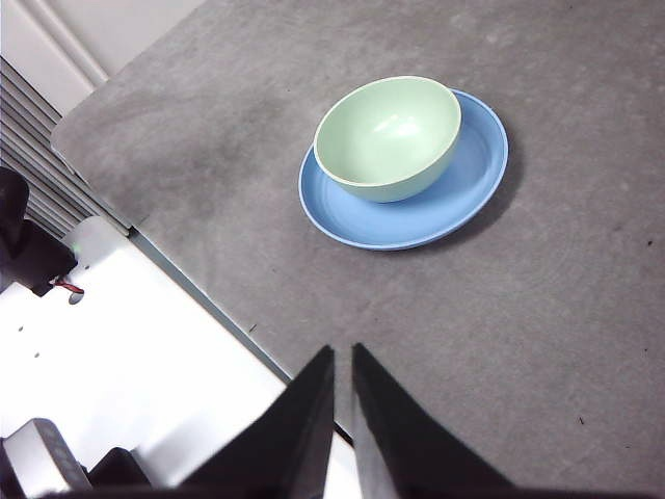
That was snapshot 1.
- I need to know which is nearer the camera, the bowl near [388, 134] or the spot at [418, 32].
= bowl near [388, 134]
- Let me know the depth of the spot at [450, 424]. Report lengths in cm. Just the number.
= 33.0
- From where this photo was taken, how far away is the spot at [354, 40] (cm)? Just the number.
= 61.3
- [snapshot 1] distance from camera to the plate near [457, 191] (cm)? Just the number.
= 42.6
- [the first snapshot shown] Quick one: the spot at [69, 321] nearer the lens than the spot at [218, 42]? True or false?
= true
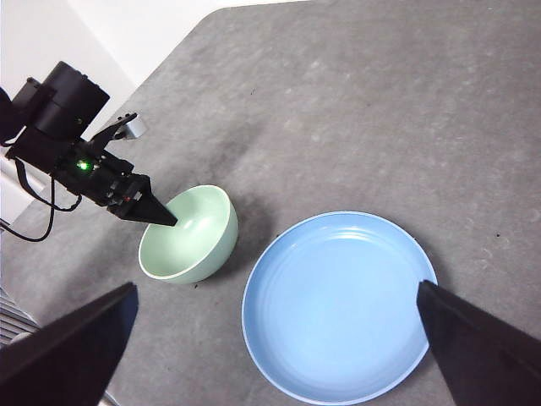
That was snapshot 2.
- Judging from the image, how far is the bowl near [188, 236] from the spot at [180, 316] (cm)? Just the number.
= 10.8
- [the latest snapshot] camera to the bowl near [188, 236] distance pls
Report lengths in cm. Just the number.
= 51.9
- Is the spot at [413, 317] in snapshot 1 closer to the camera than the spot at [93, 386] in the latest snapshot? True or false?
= false
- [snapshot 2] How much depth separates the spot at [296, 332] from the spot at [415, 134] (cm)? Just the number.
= 9.9
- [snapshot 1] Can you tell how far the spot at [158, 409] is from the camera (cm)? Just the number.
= 40.4
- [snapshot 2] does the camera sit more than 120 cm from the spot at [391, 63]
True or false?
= false
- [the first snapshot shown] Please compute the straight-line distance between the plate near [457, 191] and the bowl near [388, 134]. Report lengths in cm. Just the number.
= 10.0
